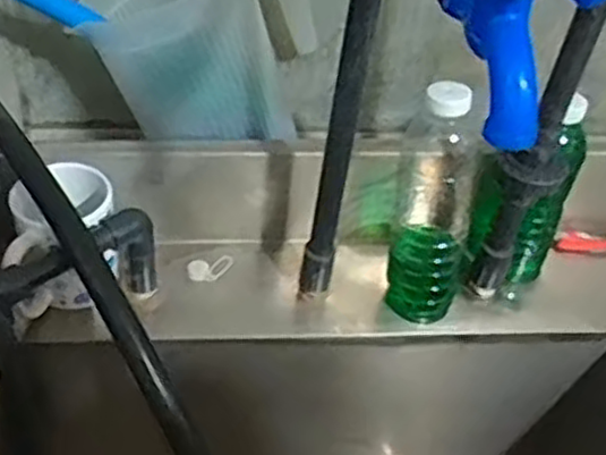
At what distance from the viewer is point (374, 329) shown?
675mm

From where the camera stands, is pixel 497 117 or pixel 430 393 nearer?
pixel 497 117

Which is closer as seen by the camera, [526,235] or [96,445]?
[526,235]

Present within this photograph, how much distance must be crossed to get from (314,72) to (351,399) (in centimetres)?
32.0

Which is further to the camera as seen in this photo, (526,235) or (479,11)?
(526,235)

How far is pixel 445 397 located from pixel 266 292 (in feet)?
0.625

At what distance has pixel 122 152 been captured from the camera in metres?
0.653

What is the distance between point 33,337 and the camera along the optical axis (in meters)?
0.624

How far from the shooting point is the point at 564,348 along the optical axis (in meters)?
0.698

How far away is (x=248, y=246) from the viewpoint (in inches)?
28.20

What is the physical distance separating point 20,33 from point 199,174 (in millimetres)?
226

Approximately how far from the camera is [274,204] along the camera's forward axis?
704mm

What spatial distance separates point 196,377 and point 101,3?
13.75 inches

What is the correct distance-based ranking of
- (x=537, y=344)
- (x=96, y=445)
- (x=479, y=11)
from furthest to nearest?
(x=96, y=445), (x=537, y=344), (x=479, y=11)

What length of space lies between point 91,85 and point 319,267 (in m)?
0.297

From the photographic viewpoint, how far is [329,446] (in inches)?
30.71

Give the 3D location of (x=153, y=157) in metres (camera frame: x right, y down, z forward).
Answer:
(-0.126, -0.059, 0.658)

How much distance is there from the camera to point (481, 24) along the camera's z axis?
0.321 meters

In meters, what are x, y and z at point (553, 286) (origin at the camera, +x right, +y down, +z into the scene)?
(0.222, 0.053, 0.730)

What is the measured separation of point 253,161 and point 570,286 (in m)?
0.305

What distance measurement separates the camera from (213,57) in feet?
2.139

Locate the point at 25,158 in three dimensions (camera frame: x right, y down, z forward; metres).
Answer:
(-0.219, -0.055, 0.609)

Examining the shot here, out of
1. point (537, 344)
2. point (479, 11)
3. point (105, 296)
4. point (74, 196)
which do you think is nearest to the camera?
point (479, 11)
